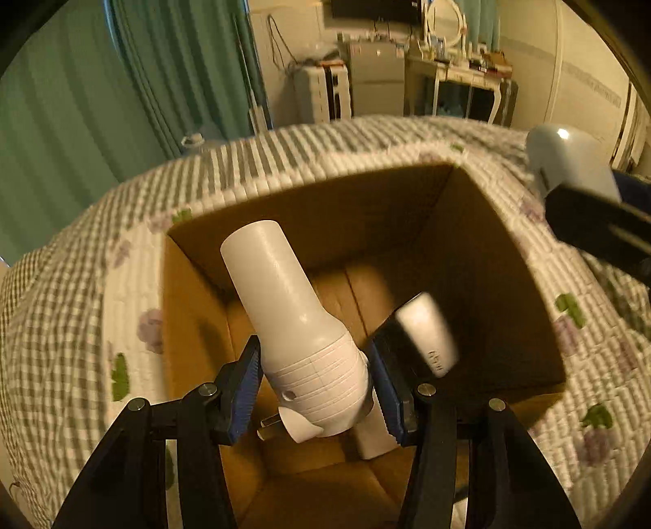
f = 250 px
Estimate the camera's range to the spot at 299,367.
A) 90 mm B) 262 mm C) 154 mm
A)
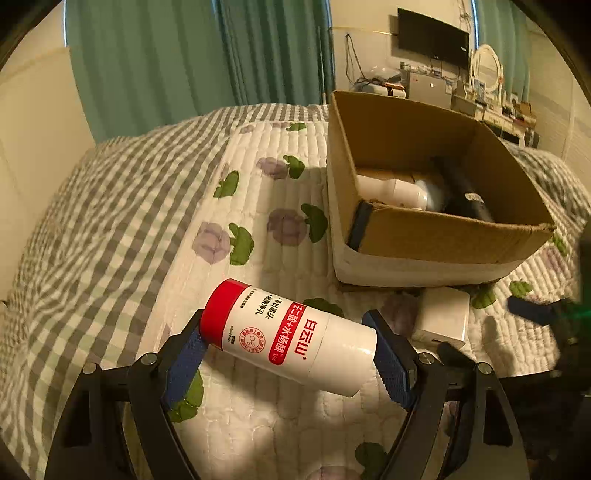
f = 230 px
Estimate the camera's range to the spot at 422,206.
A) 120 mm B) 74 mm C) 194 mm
C)
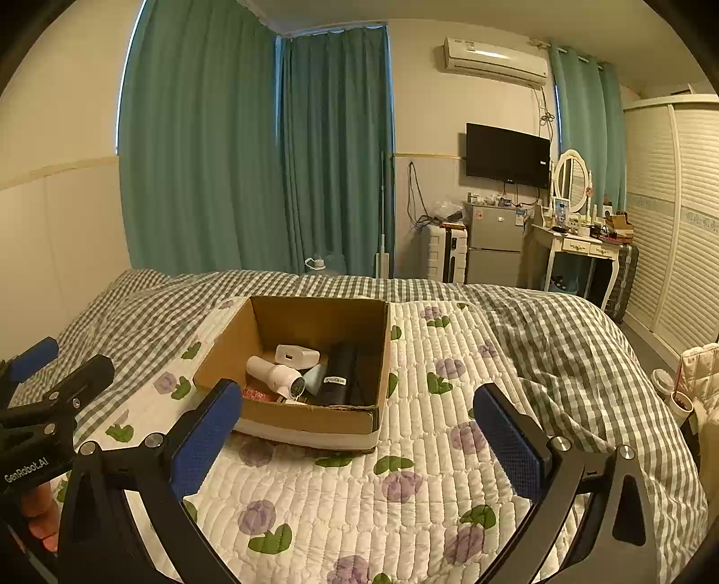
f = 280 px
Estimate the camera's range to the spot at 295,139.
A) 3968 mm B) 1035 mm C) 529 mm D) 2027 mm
D)
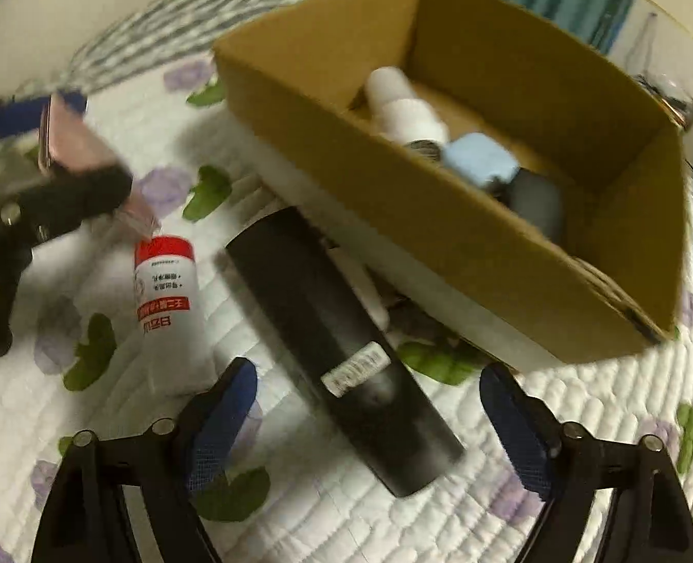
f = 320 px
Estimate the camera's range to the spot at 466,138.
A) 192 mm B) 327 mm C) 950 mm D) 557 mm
A)
